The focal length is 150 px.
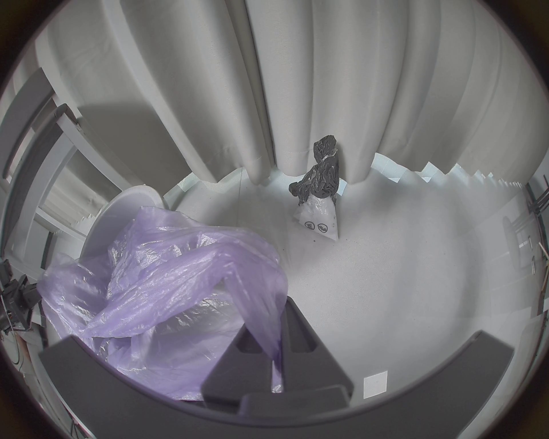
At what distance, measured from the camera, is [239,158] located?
1.386 ft

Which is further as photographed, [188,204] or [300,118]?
[188,204]

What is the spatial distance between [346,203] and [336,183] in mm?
127

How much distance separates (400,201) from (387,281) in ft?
0.784

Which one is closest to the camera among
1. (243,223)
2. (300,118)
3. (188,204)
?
(300,118)

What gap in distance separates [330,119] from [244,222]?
31.2 centimetres

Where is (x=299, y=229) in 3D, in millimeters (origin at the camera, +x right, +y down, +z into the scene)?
(61, 22, 356)

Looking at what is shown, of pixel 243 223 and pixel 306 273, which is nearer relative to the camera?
pixel 306 273

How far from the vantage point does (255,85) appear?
212mm

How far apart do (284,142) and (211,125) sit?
7.21 inches

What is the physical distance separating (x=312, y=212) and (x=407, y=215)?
0.959ft

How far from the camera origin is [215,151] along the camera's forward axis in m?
0.359

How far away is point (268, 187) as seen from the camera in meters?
0.427

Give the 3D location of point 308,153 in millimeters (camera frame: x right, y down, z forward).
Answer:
(81, -159, 331)

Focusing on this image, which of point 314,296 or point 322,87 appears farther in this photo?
point 314,296

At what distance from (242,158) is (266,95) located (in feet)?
0.488

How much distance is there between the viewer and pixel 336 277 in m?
0.292

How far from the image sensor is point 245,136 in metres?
0.275

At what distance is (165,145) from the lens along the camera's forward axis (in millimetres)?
353

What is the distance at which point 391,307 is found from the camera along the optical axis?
238 millimetres

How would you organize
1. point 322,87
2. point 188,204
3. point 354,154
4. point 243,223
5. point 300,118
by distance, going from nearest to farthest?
point 322,87 → point 300,118 → point 354,154 → point 243,223 → point 188,204

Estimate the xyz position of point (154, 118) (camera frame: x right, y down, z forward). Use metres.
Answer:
(-0.324, -0.275, 0.279)

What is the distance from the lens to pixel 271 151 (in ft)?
1.174
